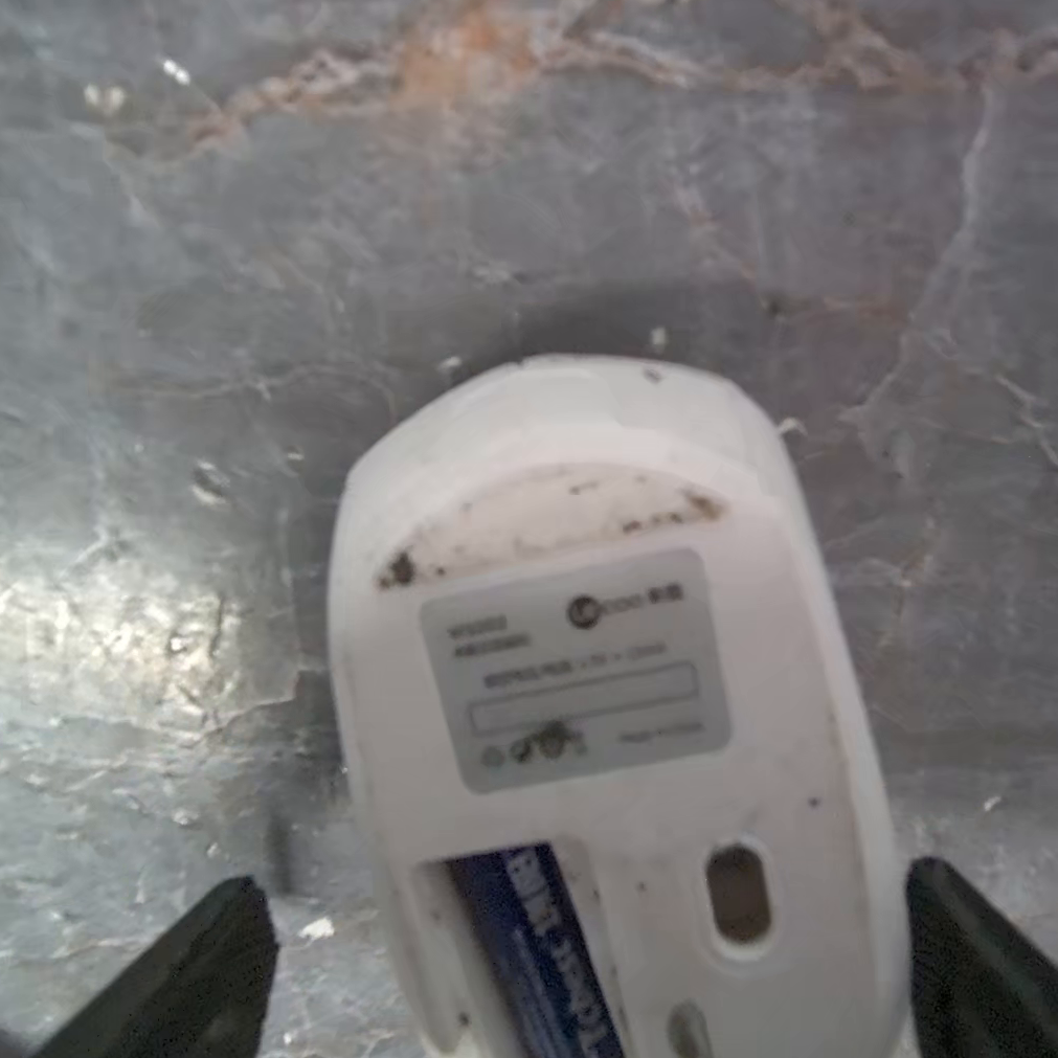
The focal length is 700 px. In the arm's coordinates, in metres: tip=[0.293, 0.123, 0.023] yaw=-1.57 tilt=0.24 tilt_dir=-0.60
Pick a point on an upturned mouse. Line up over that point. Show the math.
Upturned mouse: at (594, 632)
Going straight down, the gripper lands at: (577, 935)
Error right in the picture ≈ 0.000 m
Error up in the picture ≈ 0.046 m
Picture right, in the arm's axes = (cos(yaw), sin(yaw)) = (cos(-1.57), sin(-1.57)) = (0.001, -1.000)
Picture up, in the arm's axes = (-sin(yaw), cos(yaw)) = (1.000, 0.001)
Move = error right · picture right + error up · picture up = 0.000 · (0.001, -1.000) + 0.046 · (1.000, 0.001) = (0.046, 0.000) m
Target = tip + move = (0.293, 0.123) + (0.046, 0.000) = (0.339, 0.123) m
Length of the move = √(0.046² + 0.000²) = 0.046 m
Lined up before the move (within 0.02 m)? 0.046 ≥ 0.02, so no
